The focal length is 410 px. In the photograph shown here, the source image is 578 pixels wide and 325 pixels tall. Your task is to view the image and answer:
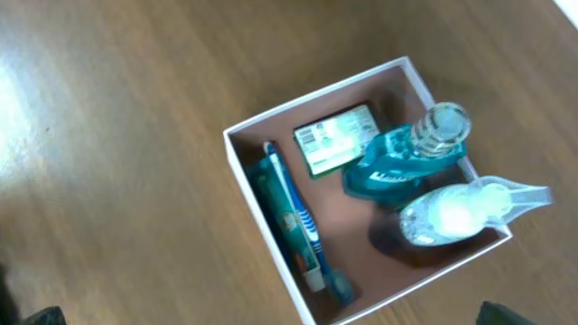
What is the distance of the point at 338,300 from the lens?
407mm

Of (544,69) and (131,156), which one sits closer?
(131,156)

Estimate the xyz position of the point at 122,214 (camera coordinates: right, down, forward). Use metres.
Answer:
(-0.179, 0.056, 0.421)

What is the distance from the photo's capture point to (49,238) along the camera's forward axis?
406 millimetres

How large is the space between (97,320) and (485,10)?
587 mm

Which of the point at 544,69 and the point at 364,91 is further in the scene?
the point at 544,69

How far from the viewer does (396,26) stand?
52.0 cm

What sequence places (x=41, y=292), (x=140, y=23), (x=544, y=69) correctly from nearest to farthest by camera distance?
(x=41, y=292) < (x=140, y=23) < (x=544, y=69)

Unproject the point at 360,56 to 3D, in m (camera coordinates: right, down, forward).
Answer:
(0.086, -0.128, 0.503)

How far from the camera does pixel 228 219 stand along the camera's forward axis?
431 millimetres

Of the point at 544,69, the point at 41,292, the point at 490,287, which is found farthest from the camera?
the point at 544,69

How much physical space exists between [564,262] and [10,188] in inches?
24.04

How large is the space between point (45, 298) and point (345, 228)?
1.050ft

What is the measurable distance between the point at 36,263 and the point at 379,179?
0.356m

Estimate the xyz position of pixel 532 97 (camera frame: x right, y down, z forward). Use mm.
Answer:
(294, -78, 510)

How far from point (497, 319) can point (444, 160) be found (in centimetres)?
25.8

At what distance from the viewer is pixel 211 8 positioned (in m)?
0.503

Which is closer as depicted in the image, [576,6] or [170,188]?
[170,188]

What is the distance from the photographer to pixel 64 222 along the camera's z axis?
0.412m

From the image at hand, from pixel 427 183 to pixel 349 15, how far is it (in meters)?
0.242

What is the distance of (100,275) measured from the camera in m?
0.401

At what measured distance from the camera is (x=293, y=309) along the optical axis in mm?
411

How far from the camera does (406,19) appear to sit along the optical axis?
1.722 feet
